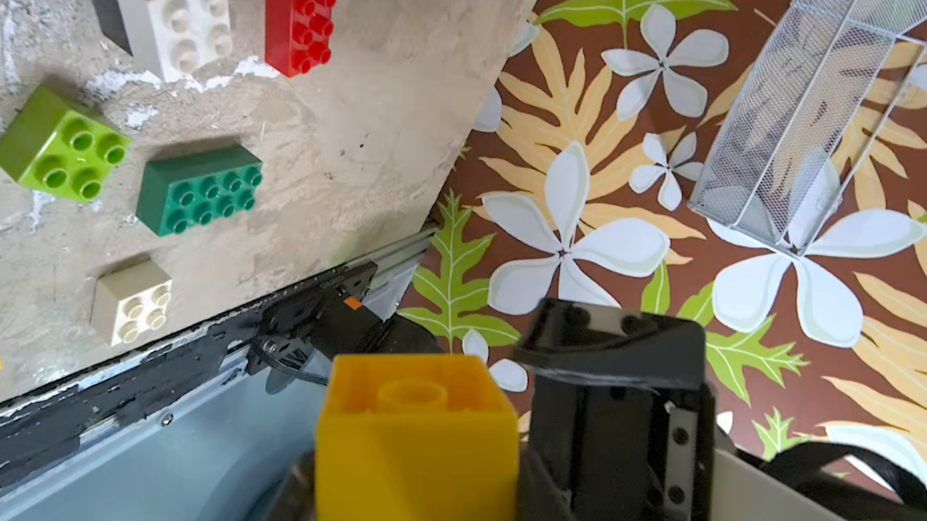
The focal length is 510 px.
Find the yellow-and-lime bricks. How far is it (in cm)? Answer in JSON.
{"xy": [412, 502], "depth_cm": 8.0}
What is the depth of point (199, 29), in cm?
19.1
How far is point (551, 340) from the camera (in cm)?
18.8
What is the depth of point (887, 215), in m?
0.587
